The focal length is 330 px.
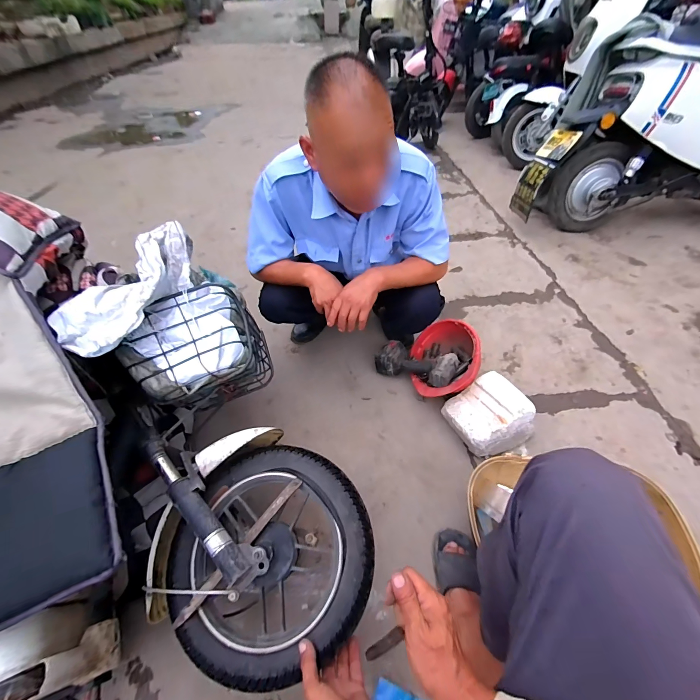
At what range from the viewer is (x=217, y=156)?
210.3cm

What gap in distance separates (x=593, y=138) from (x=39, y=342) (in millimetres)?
1949

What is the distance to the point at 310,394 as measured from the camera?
105.8 centimetres

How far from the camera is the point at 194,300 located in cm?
66.3

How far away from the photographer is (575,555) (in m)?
0.34

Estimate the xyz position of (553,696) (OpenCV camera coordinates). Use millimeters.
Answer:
(195, 333, 320)

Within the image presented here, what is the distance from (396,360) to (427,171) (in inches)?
20.21

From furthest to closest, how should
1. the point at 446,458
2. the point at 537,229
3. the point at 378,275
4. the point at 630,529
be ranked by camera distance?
the point at 537,229 → the point at 446,458 → the point at 378,275 → the point at 630,529

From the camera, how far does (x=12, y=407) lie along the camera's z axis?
1.664 ft

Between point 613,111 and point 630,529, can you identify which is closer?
point 630,529

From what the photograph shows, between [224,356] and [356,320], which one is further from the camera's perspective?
[356,320]

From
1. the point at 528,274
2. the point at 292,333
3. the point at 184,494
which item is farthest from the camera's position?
the point at 528,274

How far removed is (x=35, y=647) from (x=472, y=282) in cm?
152.2

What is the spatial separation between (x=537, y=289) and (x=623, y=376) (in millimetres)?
467

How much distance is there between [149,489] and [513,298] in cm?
138.0

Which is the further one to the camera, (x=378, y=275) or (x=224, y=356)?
(x=378, y=275)

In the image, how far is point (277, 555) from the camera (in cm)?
56.4

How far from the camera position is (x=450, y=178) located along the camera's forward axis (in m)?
2.15

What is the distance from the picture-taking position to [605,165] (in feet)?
4.68

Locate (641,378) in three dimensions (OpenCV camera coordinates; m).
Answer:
(0.933, 0.090, 1.064)

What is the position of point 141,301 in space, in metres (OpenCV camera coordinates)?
(-0.371, -0.086, 0.591)

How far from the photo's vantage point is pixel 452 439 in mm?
930

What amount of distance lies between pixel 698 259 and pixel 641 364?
75.8 centimetres
